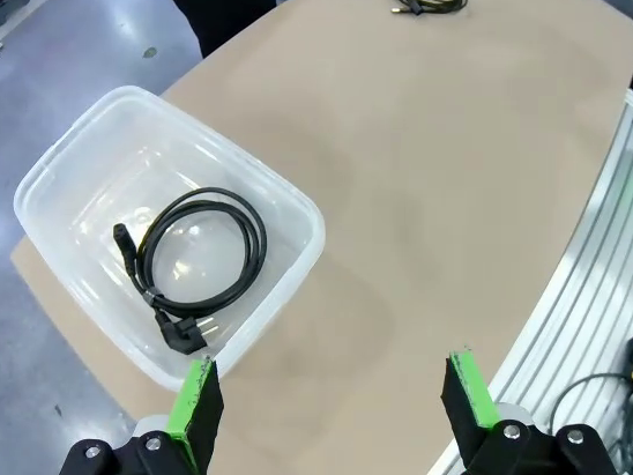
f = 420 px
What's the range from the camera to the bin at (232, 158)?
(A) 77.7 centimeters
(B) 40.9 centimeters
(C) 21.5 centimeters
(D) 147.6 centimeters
B
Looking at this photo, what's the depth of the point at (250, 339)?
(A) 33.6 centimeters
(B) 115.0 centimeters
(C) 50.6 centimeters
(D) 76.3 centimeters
A
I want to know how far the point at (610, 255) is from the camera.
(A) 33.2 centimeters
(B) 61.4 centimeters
B
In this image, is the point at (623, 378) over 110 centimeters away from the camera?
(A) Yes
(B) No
B
